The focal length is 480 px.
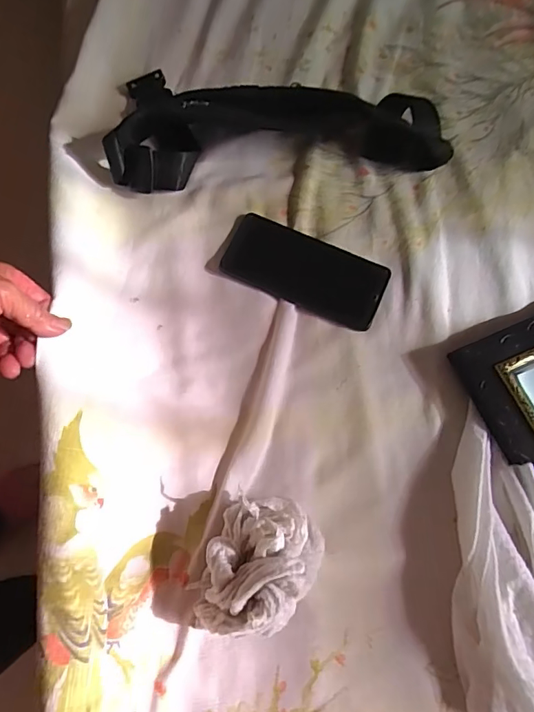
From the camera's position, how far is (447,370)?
44.5 centimetres

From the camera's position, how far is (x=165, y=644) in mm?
370

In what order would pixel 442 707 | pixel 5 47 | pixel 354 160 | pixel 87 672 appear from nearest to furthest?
pixel 87 672 → pixel 442 707 → pixel 354 160 → pixel 5 47

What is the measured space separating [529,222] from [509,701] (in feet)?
1.452

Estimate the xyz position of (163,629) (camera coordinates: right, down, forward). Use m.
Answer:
(-0.081, 0.215, 0.373)

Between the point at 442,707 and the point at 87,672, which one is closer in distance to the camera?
the point at 87,672

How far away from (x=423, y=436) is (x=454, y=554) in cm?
10.2

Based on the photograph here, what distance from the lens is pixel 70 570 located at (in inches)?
13.01

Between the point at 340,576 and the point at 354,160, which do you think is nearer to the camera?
the point at 340,576

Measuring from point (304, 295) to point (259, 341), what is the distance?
6.7 cm

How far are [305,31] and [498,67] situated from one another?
9.51 inches

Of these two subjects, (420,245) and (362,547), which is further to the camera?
(420,245)

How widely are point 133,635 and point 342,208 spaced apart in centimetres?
44.1

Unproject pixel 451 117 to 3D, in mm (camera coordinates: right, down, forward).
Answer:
(217, -280, 557)

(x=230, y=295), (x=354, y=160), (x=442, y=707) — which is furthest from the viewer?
(x=354, y=160)

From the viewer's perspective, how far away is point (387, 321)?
0.471 meters

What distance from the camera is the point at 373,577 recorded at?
396 mm

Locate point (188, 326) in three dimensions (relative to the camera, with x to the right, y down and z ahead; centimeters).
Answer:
(-7.8, -2.9, 46.8)

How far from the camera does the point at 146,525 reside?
388mm

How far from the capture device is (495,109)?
1.861 feet

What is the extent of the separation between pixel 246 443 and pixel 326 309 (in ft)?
0.507

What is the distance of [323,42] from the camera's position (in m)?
0.578

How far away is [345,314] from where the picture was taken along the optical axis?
472mm
